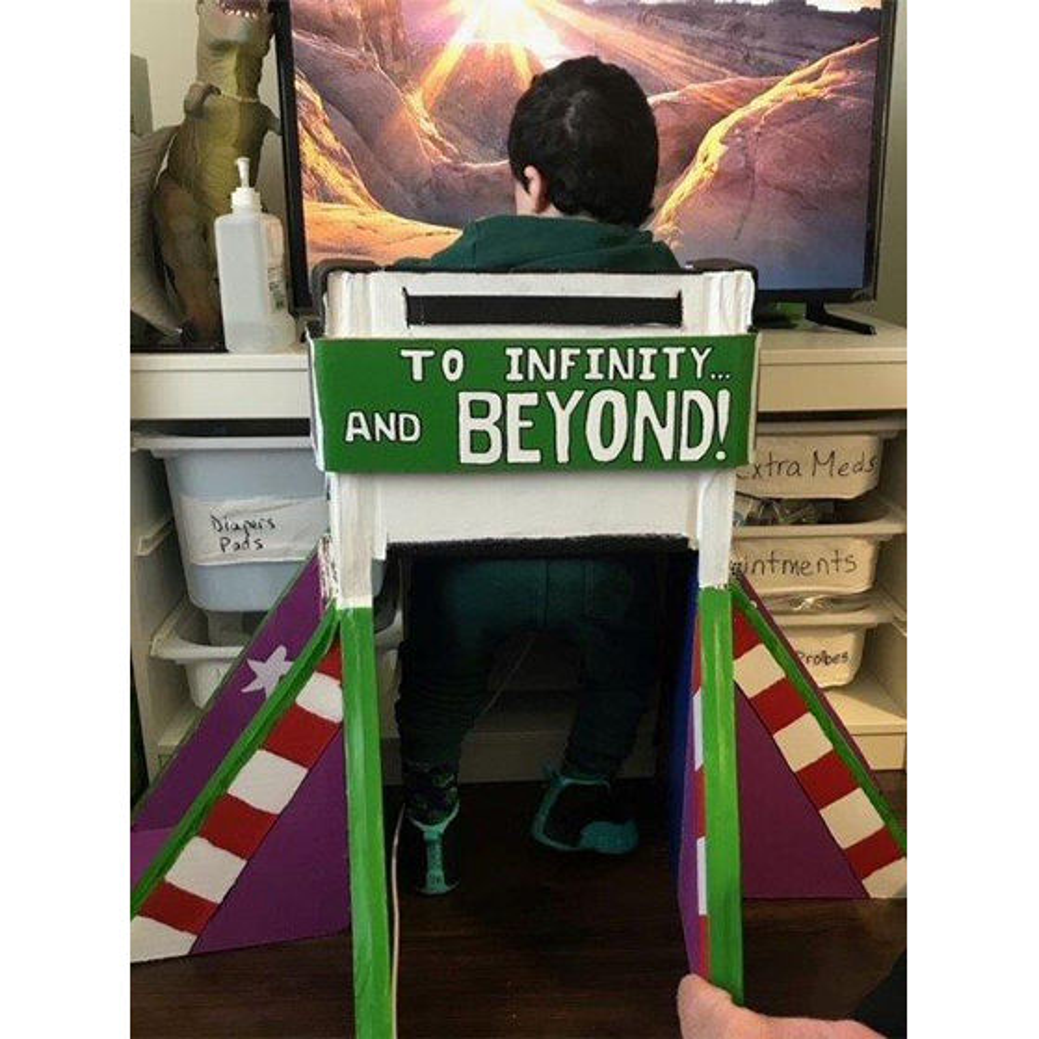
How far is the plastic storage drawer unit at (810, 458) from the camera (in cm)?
136.9
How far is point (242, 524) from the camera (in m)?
1.286
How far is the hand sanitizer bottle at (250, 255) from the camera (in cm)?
121.9
